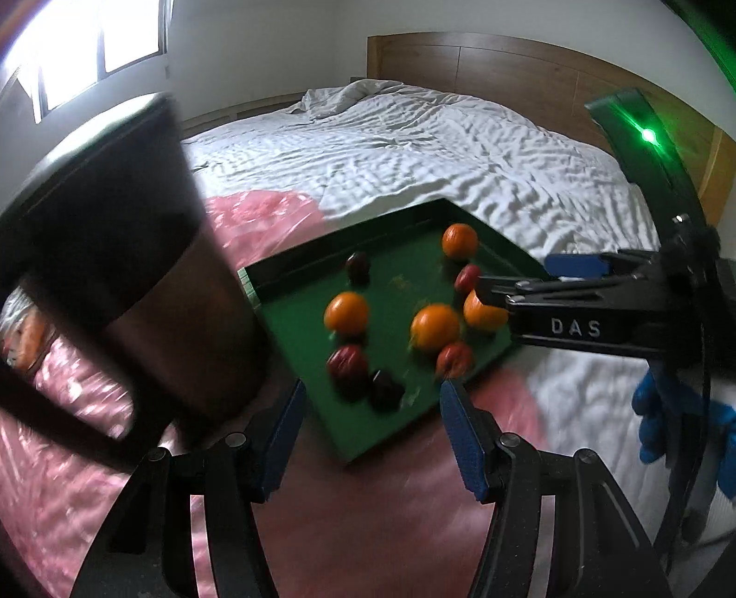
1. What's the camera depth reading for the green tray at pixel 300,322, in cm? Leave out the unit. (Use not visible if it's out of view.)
26.9
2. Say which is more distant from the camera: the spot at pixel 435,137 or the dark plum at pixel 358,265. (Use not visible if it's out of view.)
spot at pixel 435,137
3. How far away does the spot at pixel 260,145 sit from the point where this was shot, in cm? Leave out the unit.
69.4
